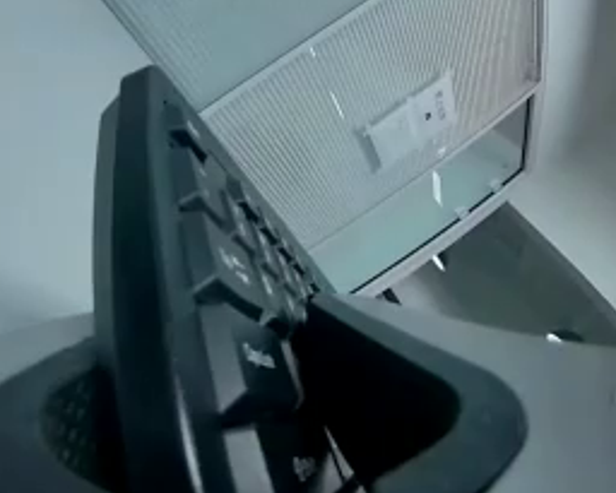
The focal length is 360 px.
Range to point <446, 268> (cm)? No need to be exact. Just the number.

398

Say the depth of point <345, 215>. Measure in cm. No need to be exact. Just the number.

200

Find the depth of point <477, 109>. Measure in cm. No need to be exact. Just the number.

184

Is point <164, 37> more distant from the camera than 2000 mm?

no

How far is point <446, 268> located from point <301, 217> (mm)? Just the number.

2641

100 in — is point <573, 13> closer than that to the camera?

yes

